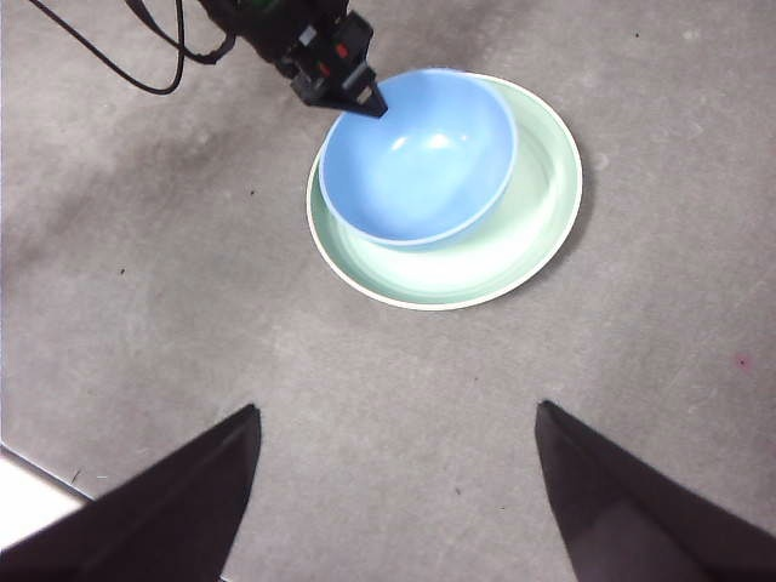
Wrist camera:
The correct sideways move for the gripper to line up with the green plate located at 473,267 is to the right.
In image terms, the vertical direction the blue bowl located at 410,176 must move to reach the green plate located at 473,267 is down.
